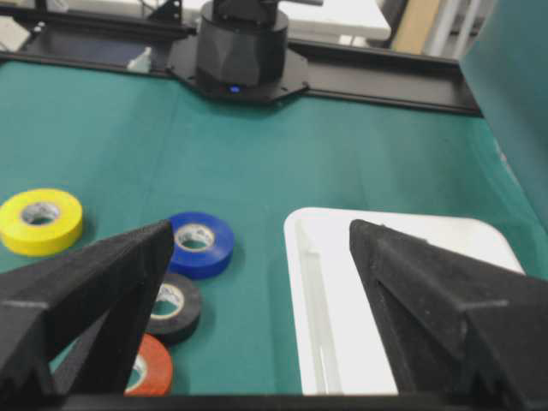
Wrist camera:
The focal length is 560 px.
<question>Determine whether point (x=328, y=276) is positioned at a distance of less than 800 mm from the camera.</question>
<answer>yes</answer>
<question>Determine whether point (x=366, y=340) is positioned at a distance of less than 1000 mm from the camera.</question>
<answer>yes</answer>
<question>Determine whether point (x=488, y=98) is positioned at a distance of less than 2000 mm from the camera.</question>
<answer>yes</answer>
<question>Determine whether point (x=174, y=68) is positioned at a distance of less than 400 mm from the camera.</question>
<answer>no</answer>
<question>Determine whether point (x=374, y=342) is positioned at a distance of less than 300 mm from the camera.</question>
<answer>no</answer>
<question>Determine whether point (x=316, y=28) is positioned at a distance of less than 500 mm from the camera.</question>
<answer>no</answer>
